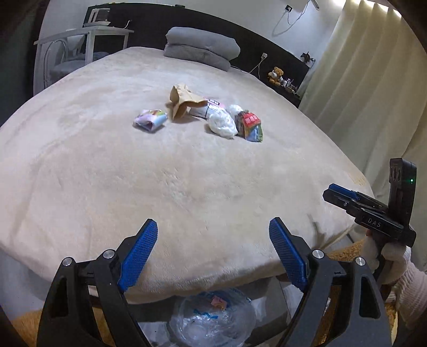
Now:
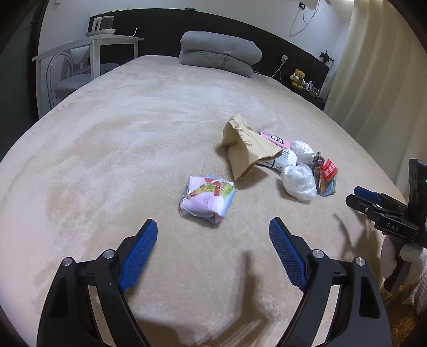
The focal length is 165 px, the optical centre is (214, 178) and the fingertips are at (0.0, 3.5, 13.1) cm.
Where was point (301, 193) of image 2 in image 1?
[220, 129]
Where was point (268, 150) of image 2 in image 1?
[194, 99]
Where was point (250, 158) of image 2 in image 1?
[179, 102]
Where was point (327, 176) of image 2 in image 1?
[248, 123]
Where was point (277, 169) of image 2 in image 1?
[209, 119]
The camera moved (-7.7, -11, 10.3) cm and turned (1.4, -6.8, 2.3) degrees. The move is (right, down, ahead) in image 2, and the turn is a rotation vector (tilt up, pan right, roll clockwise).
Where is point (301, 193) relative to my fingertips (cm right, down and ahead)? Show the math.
Same point in image 1: (220, 129)
Lens distortion: too large to triangulate
Estimated depth ≈ 20.7 cm
Right of the camera ≈ 12.2 cm
Down from the camera ≈ 2.1 cm
From the fingertips = (right, down, depth) − fingertips = (12.2, 2.1, 20.7) − (0.0, 3.5, 13.1) = (12.2, -1.4, 7.6) cm
Between the fingers? no
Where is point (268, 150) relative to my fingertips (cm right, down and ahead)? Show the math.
Same point in image 1: (194, 99)
Lens distortion: too large to triangulate
Estimated depth ≈ 20.3 cm
Right of the camera ≈ 6.9 cm
Down from the camera ≈ -3.6 cm
From the fingertips = (right, down, depth) − fingertips = (6.9, -3.6, 20.3) − (0.0, 3.5, 13.1) = (6.9, -7.1, 7.2) cm
Between the fingers? no
